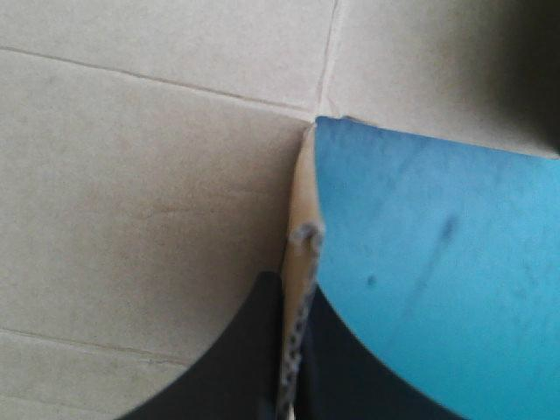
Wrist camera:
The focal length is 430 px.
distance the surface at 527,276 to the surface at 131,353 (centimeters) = 17.0
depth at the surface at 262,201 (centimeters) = 16.9
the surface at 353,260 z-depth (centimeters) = 17.6
